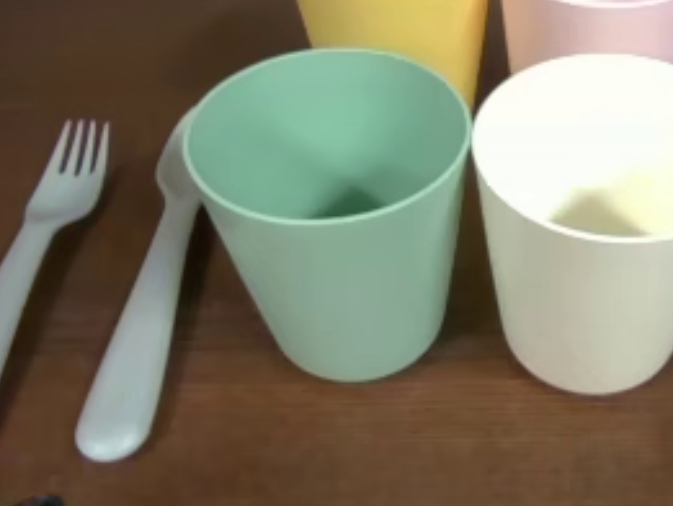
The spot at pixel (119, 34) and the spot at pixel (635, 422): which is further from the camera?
the spot at pixel (119, 34)
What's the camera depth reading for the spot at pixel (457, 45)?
30.1 centimeters
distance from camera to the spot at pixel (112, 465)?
27.0 centimeters
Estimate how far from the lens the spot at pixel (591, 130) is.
25.0 centimeters
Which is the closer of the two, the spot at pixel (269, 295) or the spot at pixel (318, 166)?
the spot at pixel (269, 295)
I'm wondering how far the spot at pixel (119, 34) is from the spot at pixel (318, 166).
20.6 centimeters
